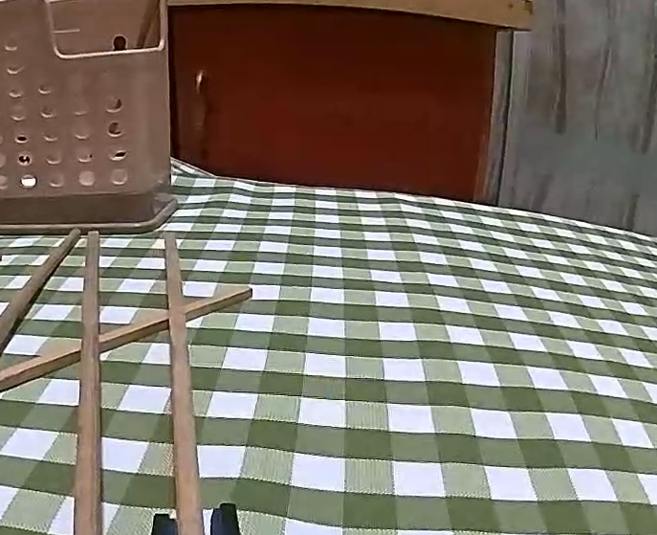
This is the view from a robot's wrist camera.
Input: How distant is the long wooden chopstick at [184, 412] from the spot at [384, 248]? [mm] Roughly is fine.
Output: 183 mm
Input: I need the actual distance from the spot at [583, 150] to the spot at [269, 398], not the on-screen one. [mm] Roughly is fine.
Output: 1508 mm
Input: What is the depth value of the long wooden chopstick at [184, 412]? [mm] Roughly is fine.
Output: 162 mm
Input: Which is the more faraway one, the spot at [413, 156] or the spot at [41, 26]?
Output: the spot at [413, 156]
Input: How far is the spot at [95, 177] from where the picture was taken? [mm] Roughly is fine.
Output: 309 mm
